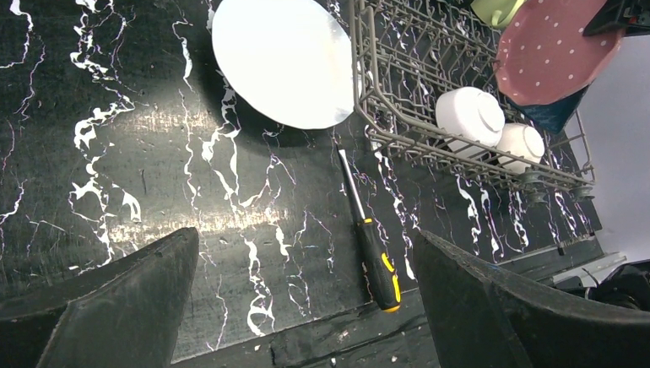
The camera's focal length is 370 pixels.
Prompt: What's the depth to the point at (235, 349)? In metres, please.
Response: 0.316 metres

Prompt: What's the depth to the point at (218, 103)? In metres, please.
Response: 0.381 metres

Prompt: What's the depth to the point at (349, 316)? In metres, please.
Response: 0.394 metres

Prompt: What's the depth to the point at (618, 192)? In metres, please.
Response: 0.718 metres

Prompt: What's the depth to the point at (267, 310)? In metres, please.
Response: 0.340 metres

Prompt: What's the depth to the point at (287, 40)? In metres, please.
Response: 0.432 metres

